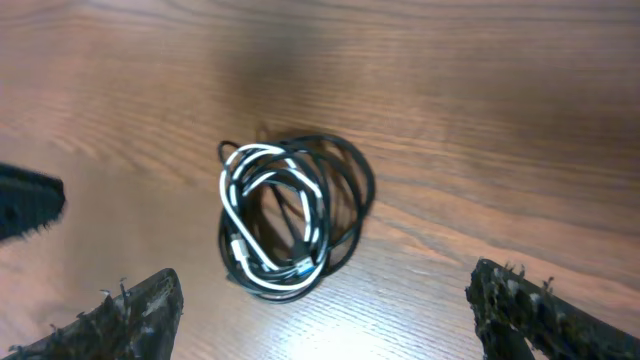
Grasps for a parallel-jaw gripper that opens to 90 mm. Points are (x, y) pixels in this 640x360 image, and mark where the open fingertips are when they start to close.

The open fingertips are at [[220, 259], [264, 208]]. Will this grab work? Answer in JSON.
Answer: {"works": true}

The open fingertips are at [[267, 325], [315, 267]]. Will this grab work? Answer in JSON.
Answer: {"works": false, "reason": "finger_hits_object"}

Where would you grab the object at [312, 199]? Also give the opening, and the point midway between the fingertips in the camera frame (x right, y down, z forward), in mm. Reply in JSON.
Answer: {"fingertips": [[213, 243], [282, 218]], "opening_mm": 80, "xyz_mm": [-66, 50, 306]}

